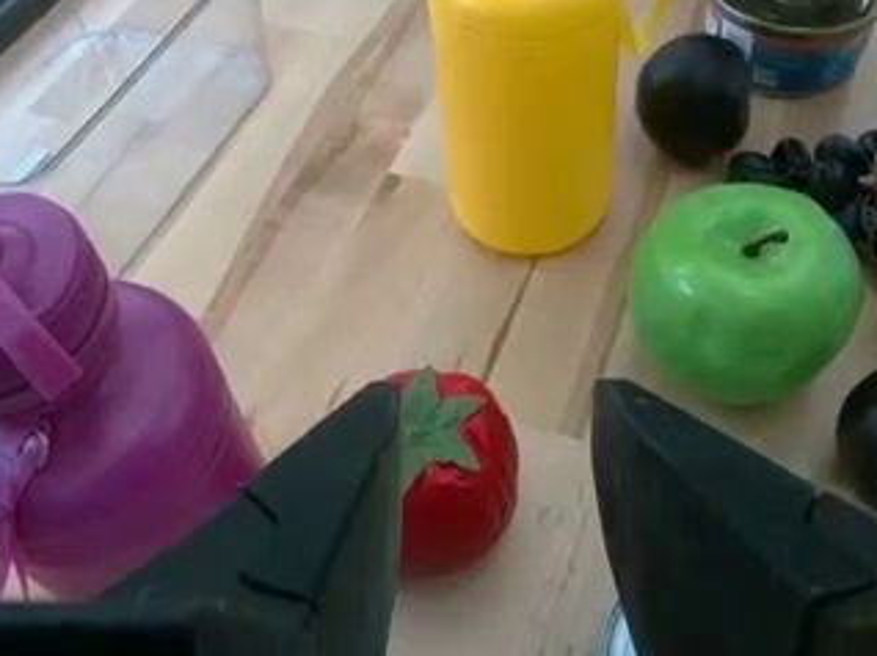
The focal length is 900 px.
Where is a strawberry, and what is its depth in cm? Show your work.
Pixel: (456, 469)
Opposite edges: (450, 374), (464, 569)
Apparent span = √((464 − 450)² + (569 − 374)²) = 196 px
True span ≈ 6.3 cm
Depth = focal length × true span / apparent span = 900 × 6.3 / 196 = 28.9 cm
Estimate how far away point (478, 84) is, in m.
0.333
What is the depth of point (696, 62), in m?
0.403
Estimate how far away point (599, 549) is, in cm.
31.5
